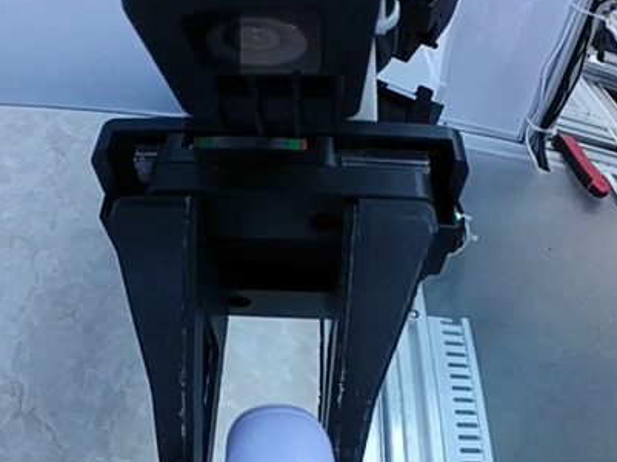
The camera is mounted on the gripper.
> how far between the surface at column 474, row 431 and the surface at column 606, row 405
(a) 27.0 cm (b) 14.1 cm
(b) 14.1 cm
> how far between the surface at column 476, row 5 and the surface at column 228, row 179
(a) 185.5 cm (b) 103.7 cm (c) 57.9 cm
(c) 57.9 cm
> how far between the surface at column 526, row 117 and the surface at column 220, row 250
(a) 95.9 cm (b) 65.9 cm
(b) 65.9 cm
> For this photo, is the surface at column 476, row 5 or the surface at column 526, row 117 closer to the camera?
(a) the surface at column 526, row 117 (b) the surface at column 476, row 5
(b) the surface at column 476, row 5
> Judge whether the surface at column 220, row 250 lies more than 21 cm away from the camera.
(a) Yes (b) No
(b) No
